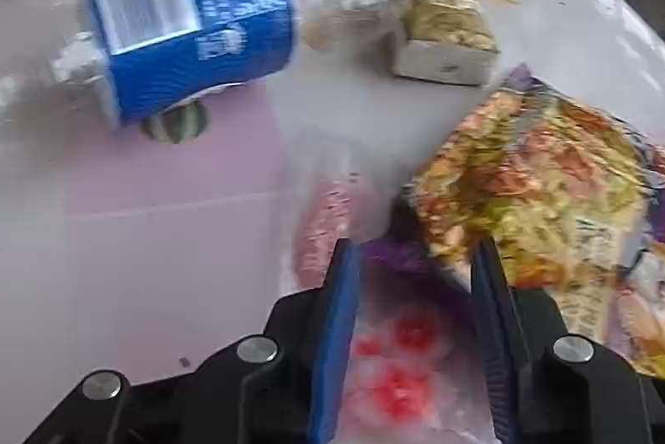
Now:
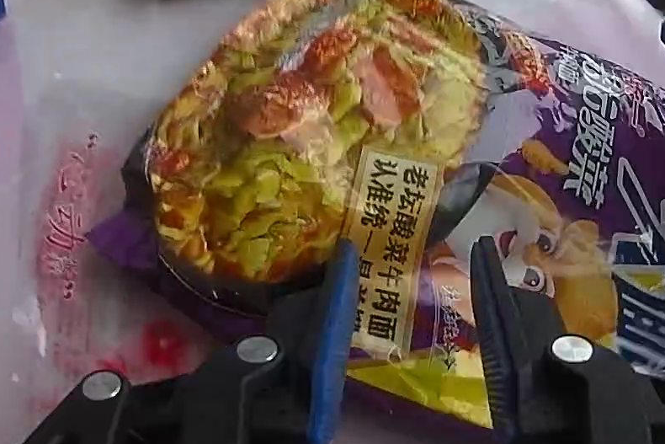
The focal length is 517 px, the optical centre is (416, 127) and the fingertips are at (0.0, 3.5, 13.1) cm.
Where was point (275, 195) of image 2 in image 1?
[516, 232]
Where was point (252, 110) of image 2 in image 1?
[490, 176]
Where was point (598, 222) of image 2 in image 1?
out of view
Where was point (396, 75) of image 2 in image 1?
[584, 167]
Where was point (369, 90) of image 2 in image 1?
[568, 174]
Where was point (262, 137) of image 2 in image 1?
[501, 194]
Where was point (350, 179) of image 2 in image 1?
[562, 230]
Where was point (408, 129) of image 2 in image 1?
[597, 203]
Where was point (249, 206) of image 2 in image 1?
[499, 237]
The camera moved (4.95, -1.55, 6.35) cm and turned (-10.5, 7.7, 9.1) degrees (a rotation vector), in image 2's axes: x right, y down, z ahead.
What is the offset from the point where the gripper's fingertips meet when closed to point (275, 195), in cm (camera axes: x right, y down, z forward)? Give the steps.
Match in image 1: (516, 232)
Lens distortion: small
Corrected for the turn = (516, 232) rotated by (10.5, -7.7, -9.1) degrees = (452, 124)
Disparity in x = 452 - 275 = 177 px
Pixels from centre = 452 - 416 = 36 px
Depth = (focal length * move right - pixels from centre * move ahead) / disparity = (517 * 4.95 - 36 * 6.35) / 177 = (2559.15 - 228.6) / 177 = 2330.55 / 177 = 13.2 cm
Right of the camera = (x - centre x) * depth / focal length = (275 - 416) * 13.2 / 517 = -3.6 cm
Down from the camera = (y - centre y) * depth / focal length = (195 - 127) * 13.2 / 517 = 1.7 cm
From the fingertips = (right, down, depth) - fingertips = (-3.6, 1.7, 13.2) - (0.0, 3.5, 13.1) = (-3.6, -1.8, 0.1) cm
Would the fingertips close on that exact spot? maybe
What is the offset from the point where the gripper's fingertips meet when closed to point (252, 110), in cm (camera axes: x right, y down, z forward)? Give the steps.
Match in image 1: (490, 176)
Lens distortion: small
Corrected for the turn = (490, 176) rotated by (10.5, -7.7, -9.1) degrees = (419, 75)
Disparity in x = 419 - 252 = 167 px
Pixels from centre = 419 - 416 = 3 px
Depth = (focal length * move right - pixels from centre * move ahead) / disparity = (517 * 4.95 - 3 * 6.35) / 167 = (2559.15 - 19.05) / 167 = 2540.1 / 167 = 15.2 cm
Right of the camera ≈ -5.0 cm
Down from the camera ≈ -0.5 cm
From the fingertips = (right, down, depth) - fingertips = (-5.0, -0.5, 15.2) - (0.0, 3.5, 13.1) = (-5.0, -4.0, 2.1) cm
Would the fingertips close on that exact spot? no
